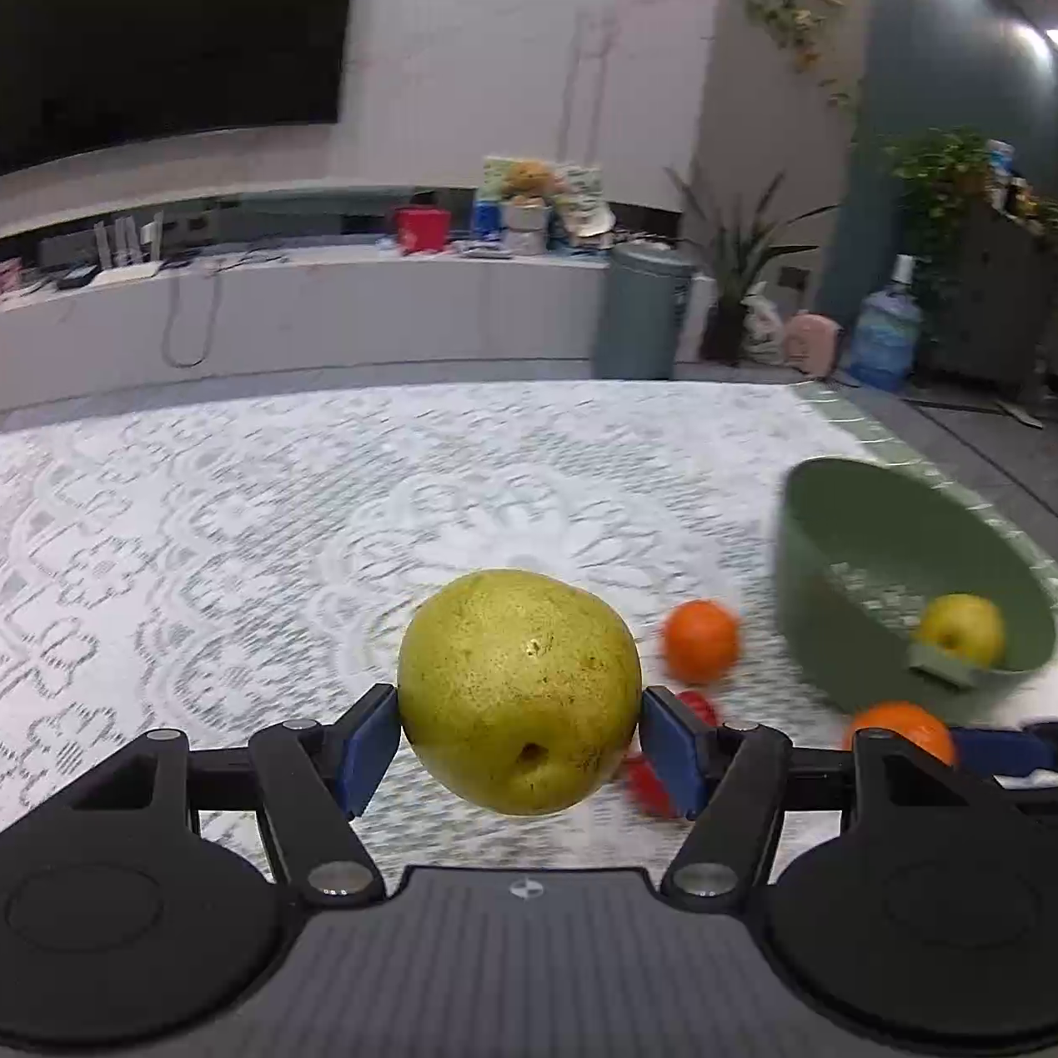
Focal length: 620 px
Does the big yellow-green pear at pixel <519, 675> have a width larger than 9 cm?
No
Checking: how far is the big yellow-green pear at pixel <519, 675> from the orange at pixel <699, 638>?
19.8 cm
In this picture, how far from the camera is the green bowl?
39.3 cm
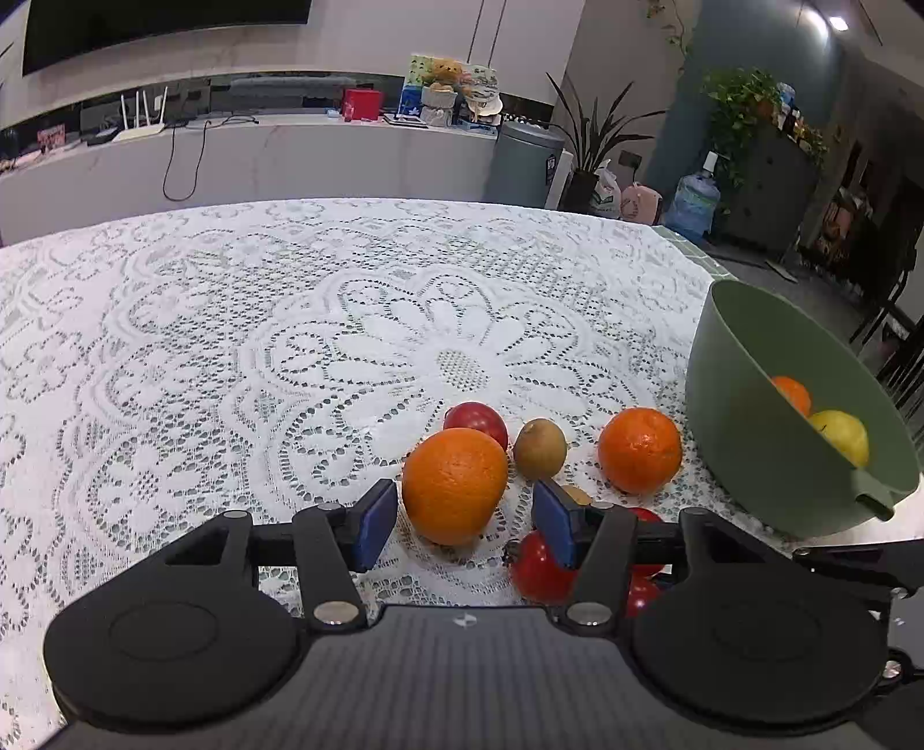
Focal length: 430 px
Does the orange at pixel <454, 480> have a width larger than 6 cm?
No
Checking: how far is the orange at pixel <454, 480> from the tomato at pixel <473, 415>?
5.5 cm
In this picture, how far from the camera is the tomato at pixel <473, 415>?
18.8 cm
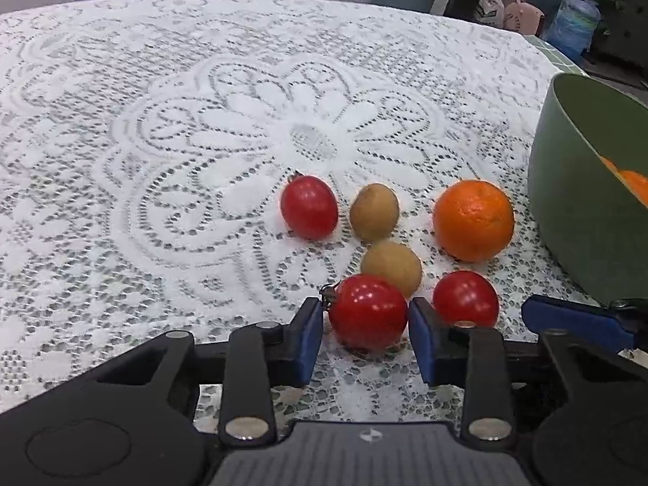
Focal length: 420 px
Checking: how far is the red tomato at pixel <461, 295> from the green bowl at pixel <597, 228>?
8.1 cm
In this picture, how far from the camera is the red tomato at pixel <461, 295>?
17.3 cm
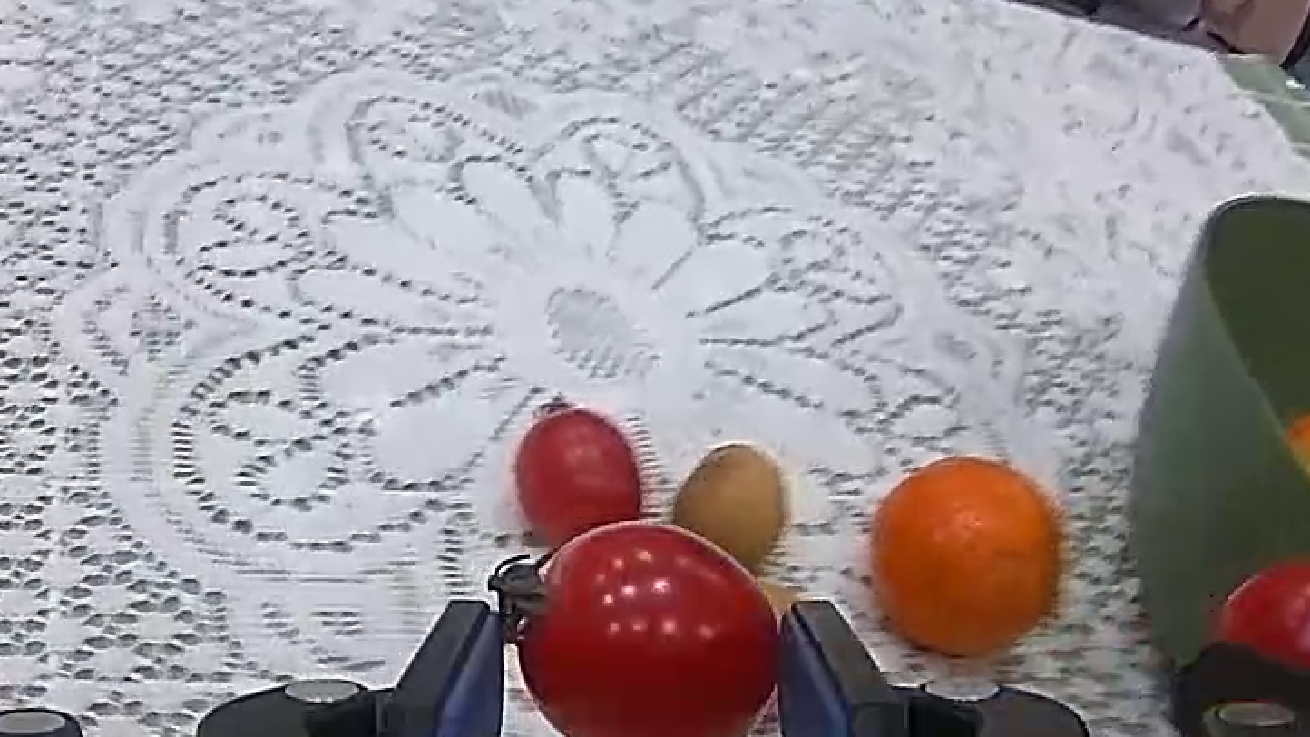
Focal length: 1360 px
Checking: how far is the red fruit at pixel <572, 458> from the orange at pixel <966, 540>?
8.4 cm
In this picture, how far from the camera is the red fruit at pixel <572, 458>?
27.2 cm
